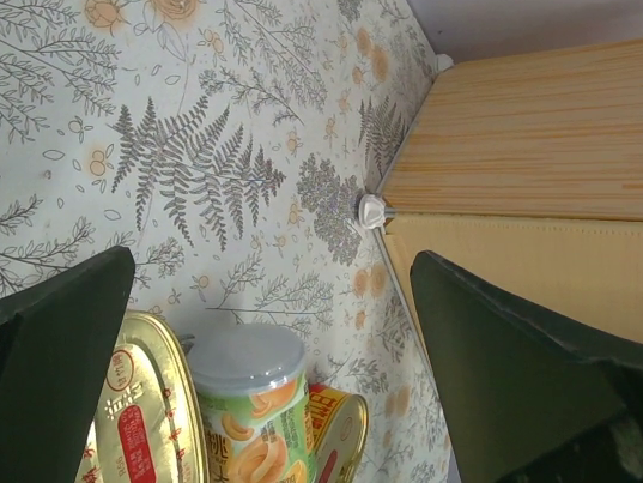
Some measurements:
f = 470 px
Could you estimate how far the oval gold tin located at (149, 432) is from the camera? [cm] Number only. 22.8
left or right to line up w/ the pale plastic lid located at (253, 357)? left
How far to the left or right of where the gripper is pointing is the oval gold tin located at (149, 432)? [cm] 6.0 left
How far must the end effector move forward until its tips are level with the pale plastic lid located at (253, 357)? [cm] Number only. 2.3
